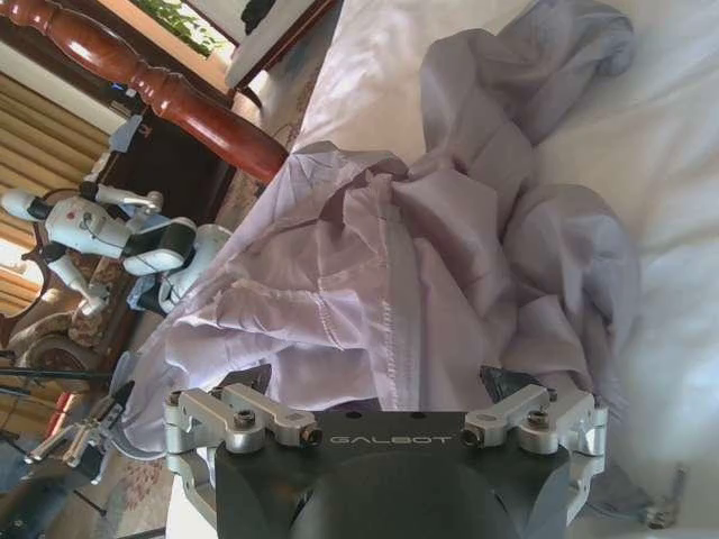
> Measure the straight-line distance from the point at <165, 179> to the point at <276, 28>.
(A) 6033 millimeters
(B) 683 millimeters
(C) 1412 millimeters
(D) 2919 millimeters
C
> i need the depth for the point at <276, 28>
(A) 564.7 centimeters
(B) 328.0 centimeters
B
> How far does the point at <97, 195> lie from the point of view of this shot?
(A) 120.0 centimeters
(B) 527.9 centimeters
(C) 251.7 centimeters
C
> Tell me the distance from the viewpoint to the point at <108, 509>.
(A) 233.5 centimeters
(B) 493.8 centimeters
A
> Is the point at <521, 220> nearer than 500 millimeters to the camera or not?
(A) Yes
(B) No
A
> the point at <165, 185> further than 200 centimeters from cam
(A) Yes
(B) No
A
